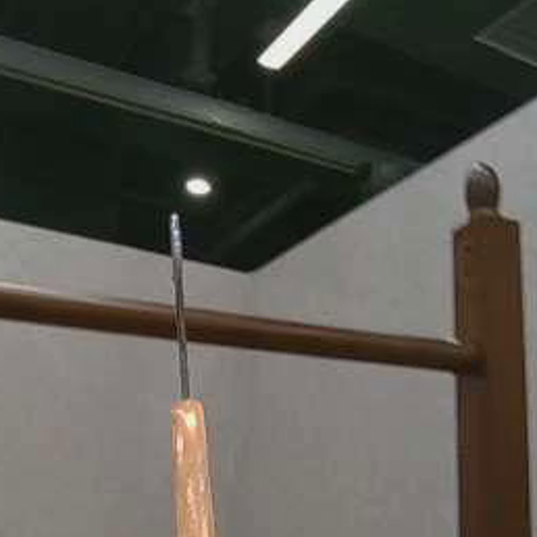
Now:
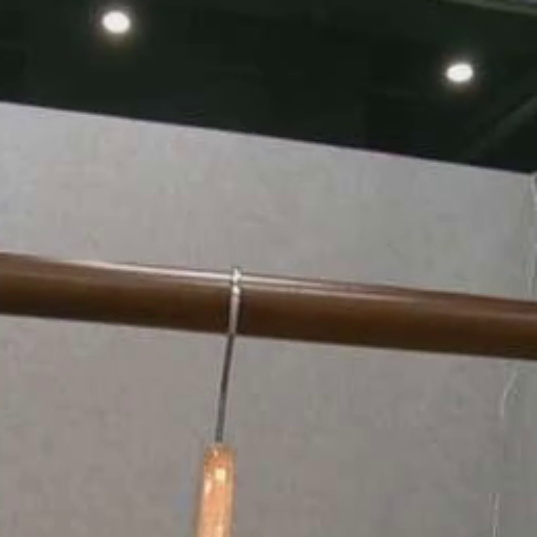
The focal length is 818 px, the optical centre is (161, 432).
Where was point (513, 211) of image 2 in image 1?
[219, 293]
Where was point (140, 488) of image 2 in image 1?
out of view
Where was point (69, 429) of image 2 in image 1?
out of view
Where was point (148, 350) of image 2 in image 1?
out of view
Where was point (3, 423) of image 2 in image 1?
out of view
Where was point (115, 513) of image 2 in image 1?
out of view
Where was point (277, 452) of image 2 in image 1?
[33, 481]
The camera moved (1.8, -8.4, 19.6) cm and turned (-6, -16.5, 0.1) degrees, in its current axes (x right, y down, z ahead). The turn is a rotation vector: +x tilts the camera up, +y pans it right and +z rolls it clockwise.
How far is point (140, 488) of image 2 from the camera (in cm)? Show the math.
Same point in image 1: out of view, so can't triangulate
Estimated depth ≈ 103.2 cm
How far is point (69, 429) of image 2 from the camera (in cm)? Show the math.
Same point in image 1: out of view, so can't triangulate
Estimated depth ≈ 102.8 cm
